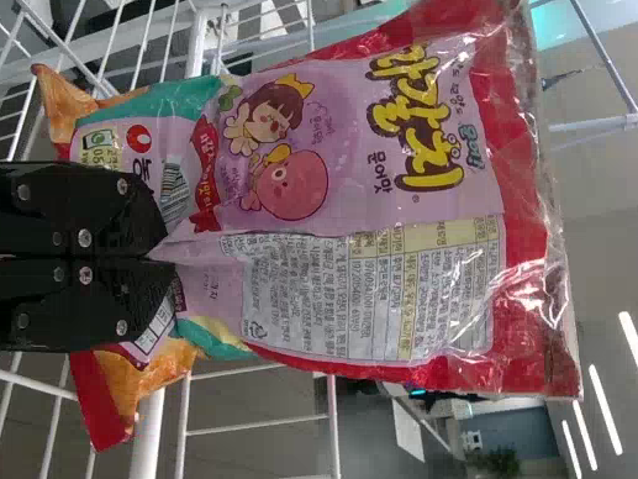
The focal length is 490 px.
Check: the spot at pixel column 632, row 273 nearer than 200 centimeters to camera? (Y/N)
Y.
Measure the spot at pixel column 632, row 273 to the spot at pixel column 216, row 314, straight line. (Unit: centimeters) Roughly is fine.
Looks like 170 centimeters.
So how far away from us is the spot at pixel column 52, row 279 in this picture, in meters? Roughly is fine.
I'd estimate 0.12 meters.
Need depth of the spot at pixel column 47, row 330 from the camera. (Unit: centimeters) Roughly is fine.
Looks like 12 centimeters.
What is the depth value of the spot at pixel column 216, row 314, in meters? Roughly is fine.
That's 0.18 meters.
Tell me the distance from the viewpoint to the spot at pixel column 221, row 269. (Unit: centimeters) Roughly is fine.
It's 18 centimeters away.
